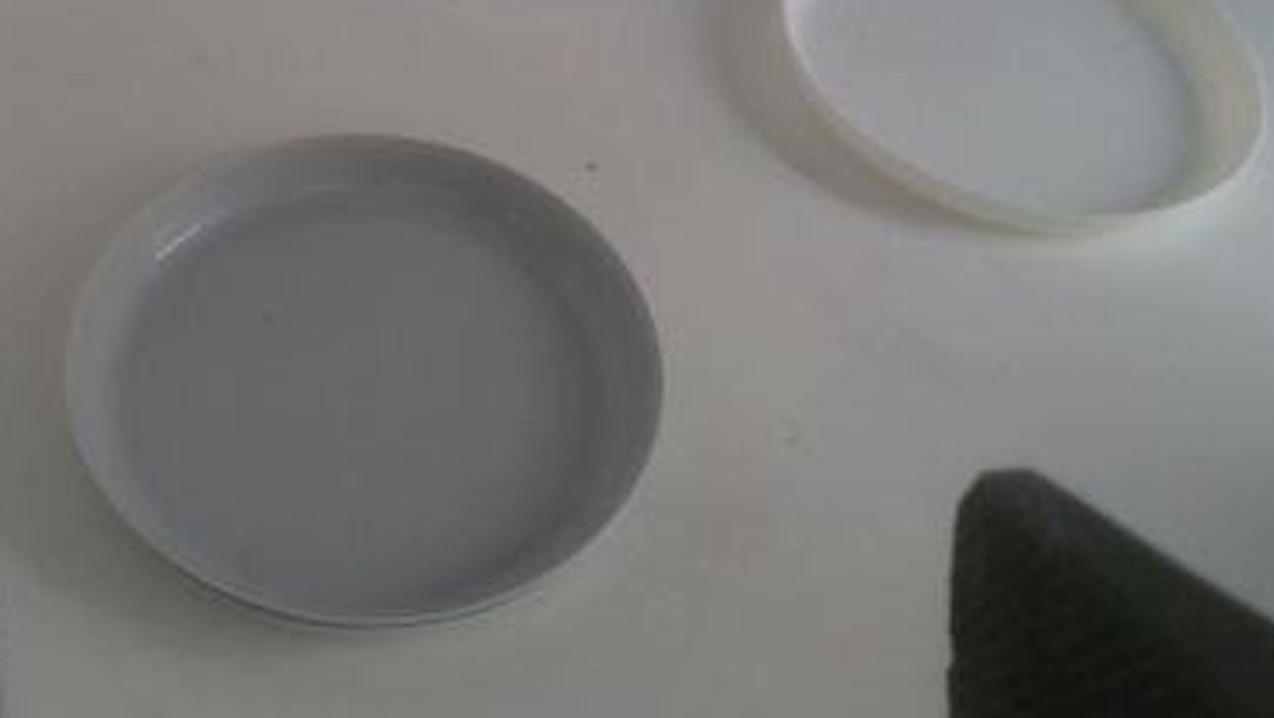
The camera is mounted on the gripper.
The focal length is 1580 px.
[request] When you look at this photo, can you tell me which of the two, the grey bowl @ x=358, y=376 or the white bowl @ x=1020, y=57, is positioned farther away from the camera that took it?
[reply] The white bowl.
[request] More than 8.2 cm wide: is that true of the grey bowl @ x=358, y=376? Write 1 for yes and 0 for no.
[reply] 1
